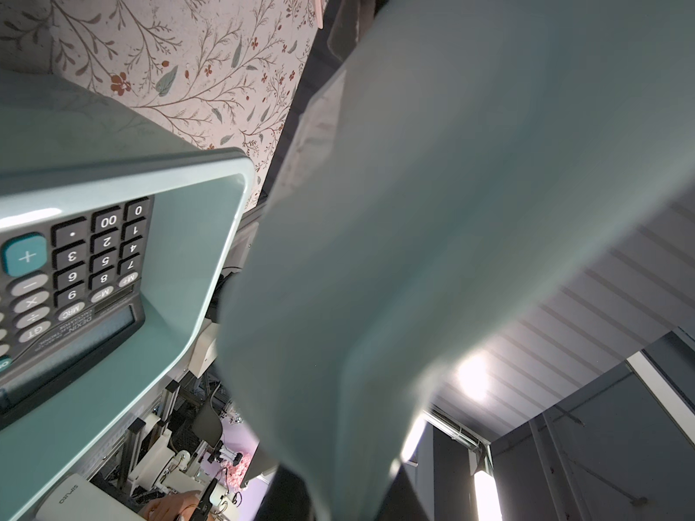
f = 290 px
dist the black calculator seen at <45, 288> to the surface at <656, 331>: 99.6 centimeters
the surface at <128, 298> vs the surface at <73, 32> depth delta: 5.4 centimeters
estimated depth of the black calculator seen at <45, 288>: 16.7 centimeters
